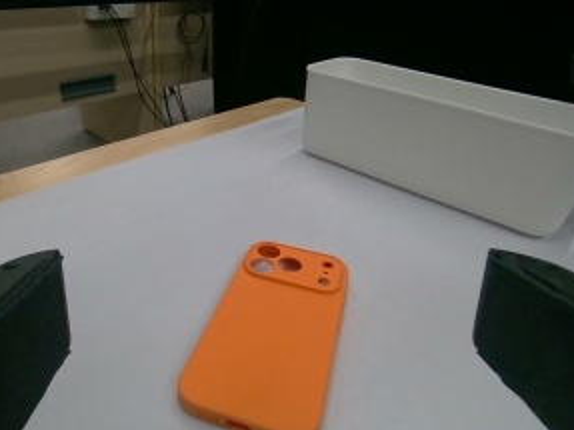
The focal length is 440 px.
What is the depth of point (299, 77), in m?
1.288
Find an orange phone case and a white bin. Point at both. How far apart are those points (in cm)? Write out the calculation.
Orange phone case: at (255, 379), depth ≈ 22.8 cm
White bin: at (497, 151), depth ≈ 36.3 cm
Gap across the image ≈ 25.9 cm
Depth gap = 36.3 - 22.8 = 13.5 cm
Total distance = √(gap across the image² + depth gap²) = √(25.9² + 13.5²) = 29.2 cm
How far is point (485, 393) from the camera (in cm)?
24.0
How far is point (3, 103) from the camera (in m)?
1.329
